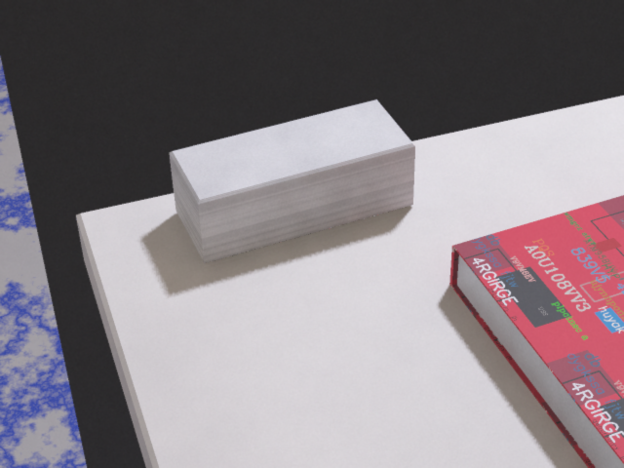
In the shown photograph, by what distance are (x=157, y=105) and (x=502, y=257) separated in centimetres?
38.5

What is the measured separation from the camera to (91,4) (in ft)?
2.479

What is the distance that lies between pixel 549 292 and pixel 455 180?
0.103 m

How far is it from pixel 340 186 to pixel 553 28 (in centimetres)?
41.3

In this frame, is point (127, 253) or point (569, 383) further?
point (127, 253)

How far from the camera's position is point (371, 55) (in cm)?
84.5

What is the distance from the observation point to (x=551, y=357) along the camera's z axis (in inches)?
17.44

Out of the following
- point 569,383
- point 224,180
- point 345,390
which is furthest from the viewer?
point 224,180

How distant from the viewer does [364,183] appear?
0.526 m

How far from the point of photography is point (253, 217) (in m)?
0.513

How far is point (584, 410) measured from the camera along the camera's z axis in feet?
1.389

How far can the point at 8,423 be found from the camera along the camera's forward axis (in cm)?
134.4

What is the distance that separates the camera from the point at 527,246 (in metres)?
0.490

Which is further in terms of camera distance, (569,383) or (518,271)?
(518,271)

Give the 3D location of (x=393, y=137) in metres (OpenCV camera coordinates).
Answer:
(0.034, -0.041, 0.527)

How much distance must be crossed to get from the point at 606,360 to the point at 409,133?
0.472m

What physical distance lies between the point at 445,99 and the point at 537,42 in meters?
0.077

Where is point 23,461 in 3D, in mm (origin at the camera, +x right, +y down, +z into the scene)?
(-300, 237, 1303)

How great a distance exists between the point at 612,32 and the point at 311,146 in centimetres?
44.9

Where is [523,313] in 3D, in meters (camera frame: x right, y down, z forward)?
(0.078, 0.029, 0.461)

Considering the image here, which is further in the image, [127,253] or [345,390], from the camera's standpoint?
[127,253]

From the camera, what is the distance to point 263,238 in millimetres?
522

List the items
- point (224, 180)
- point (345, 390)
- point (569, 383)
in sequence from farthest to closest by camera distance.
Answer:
point (224, 180) → point (345, 390) → point (569, 383)
